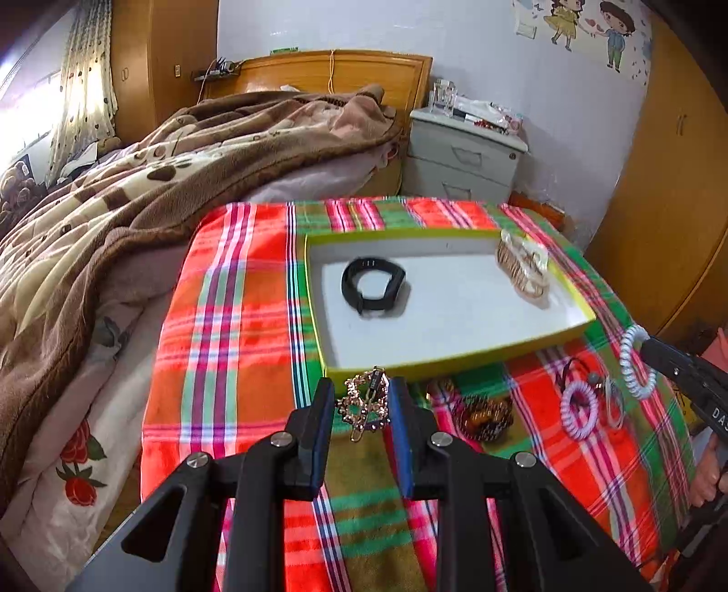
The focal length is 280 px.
Given the gold hair clip seen at 364,403 and the surface at 461,202, return the one closer to the camera. gold hair clip seen at 364,403
The tray seen at 455,364 is how far from the gold hair clip seen at 364,403? Give it in mm. Digits only. 85
What's the camera's distance to the surface at 289,483? Give it in mm. Digits only. 64
